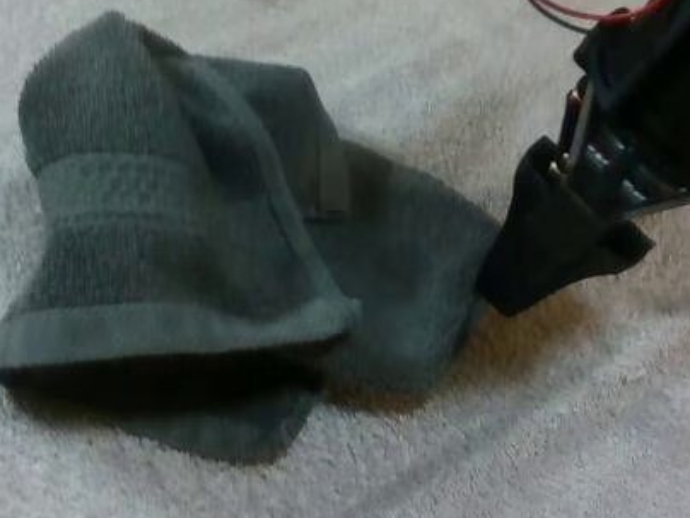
What's the spatial distance between the spot at pixel (217, 180) and the spot at pixel (477, 194), in centimeters? Digits only.
Answer:
13.9
Estimate, in the real 3D scene, the distance from the spot at pixel (187, 123) to the spot at pixel (675, 110). Answer in centimeters. Digits only.
Answer:
17.2
What's the camera depth reading for the spot at pixel (564, 265), in centimeters? Digits only.
Answer:
35.6
i need the depth for the spot at pixel (581, 347)
Answer in centimeters. Digits only.
Answer:
43.1
